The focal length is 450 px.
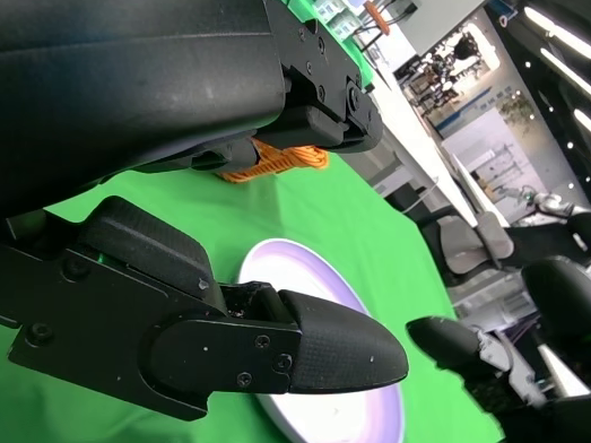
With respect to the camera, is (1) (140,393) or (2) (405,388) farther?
(2) (405,388)

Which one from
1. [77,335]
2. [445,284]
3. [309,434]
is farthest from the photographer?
[445,284]

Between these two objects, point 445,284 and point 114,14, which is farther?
point 445,284

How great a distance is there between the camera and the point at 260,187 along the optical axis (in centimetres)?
47.5

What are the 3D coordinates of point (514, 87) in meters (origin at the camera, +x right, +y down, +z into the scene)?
(2.770, -1.691, 5.589)

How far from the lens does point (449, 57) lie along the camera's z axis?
538.1cm

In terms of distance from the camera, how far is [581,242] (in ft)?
6.608

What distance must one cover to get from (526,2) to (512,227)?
4661 mm

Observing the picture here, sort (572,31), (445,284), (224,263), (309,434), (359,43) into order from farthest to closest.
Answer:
1. (572,31)
2. (445,284)
3. (359,43)
4. (224,263)
5. (309,434)

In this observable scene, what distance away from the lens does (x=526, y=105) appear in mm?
5650

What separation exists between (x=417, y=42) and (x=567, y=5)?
17.329ft

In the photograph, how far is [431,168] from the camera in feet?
4.435

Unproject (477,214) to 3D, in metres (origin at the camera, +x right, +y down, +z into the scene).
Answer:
(0.943, -0.037, 2.281)

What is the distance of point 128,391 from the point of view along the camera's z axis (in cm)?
11.6

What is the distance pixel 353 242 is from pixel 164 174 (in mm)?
303

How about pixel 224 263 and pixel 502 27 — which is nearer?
pixel 224 263

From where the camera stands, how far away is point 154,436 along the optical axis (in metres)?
0.221

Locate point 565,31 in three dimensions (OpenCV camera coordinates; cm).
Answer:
(332.2, -234.1, 544.5)

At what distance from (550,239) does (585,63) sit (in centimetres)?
467.5

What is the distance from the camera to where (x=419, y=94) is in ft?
18.574

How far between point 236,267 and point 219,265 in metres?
0.021

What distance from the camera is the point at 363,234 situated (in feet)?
2.094

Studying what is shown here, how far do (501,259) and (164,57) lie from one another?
6.814 feet
